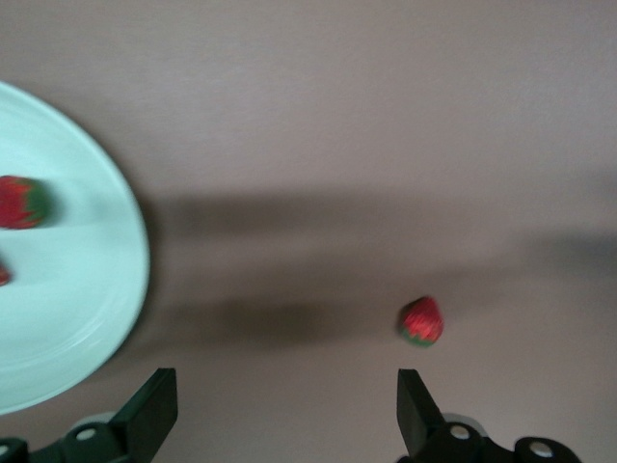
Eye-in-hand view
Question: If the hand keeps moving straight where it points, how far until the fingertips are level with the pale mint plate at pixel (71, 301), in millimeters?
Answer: roughly 73 millimeters

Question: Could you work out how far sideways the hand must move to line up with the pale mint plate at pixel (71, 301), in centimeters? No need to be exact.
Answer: 14 centimeters to the left

